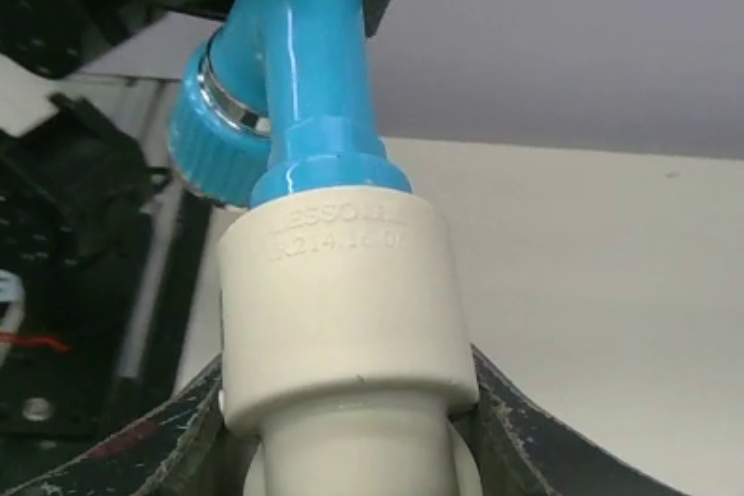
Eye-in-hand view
Give the vector from the gripper fingertips to the white elbow fitting in centimetres, in the camera frame with x right, y up, z backward.
0.0, 1.0, 5.1

Report the 3D vector pointing from the gripper's fingertips to the bright blue faucet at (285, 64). Axes: x right, y up, z backward. Units: centimetres.
-1.3, 5.5, 1.9

